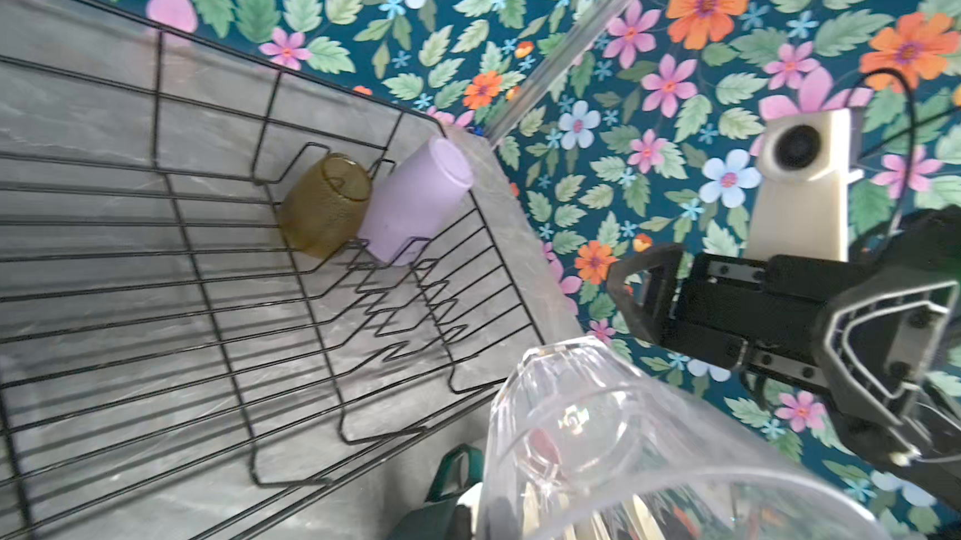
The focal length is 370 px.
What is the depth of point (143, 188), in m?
0.323
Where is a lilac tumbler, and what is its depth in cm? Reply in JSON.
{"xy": [417, 197], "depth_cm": 38.6}
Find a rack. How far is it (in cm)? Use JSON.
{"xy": [182, 353], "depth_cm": 29.3}
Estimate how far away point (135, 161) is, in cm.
32.8
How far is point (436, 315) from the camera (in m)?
0.469
